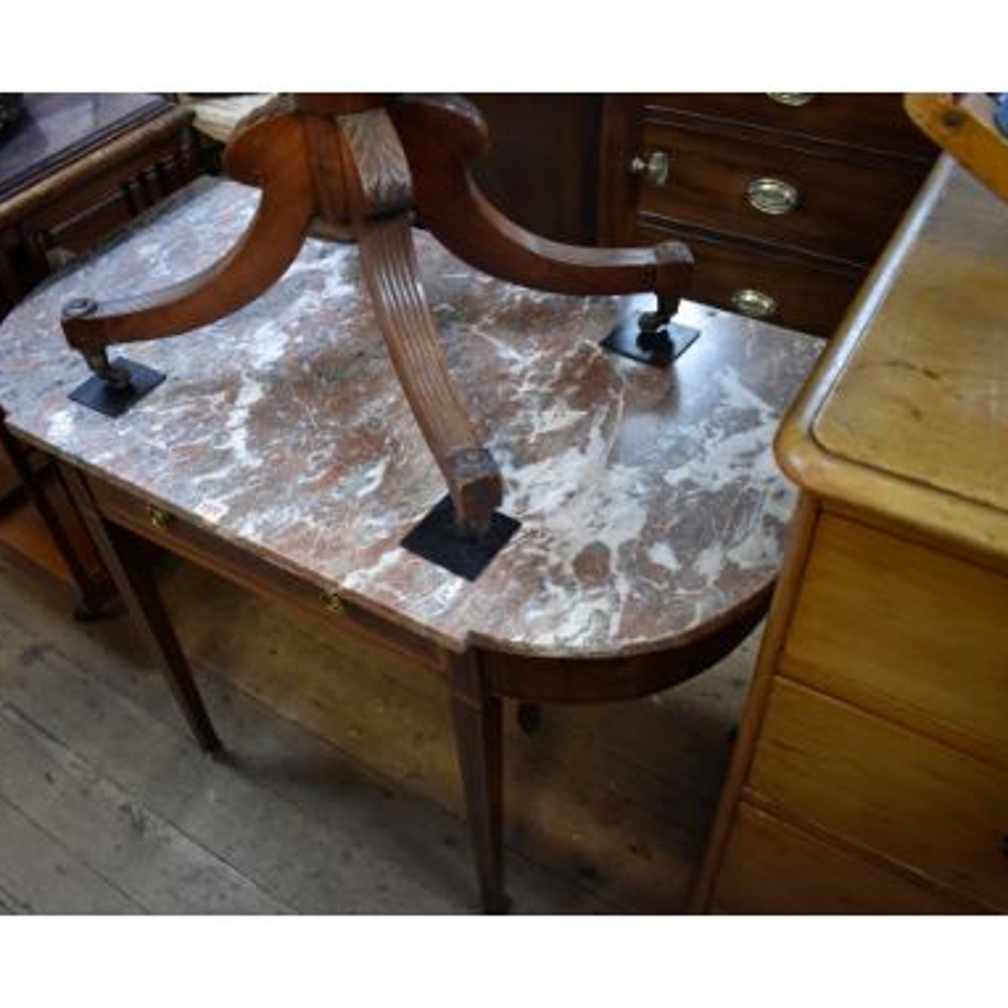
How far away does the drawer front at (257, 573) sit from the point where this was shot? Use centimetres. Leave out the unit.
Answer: 168.5
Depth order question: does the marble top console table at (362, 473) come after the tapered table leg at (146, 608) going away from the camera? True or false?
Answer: false
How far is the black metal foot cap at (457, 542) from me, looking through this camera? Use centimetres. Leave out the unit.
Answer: 154.9
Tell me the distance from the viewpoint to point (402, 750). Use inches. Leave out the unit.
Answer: 90.5
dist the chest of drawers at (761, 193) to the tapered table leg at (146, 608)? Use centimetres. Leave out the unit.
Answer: 117.3
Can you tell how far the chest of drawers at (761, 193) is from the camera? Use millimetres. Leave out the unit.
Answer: 2267
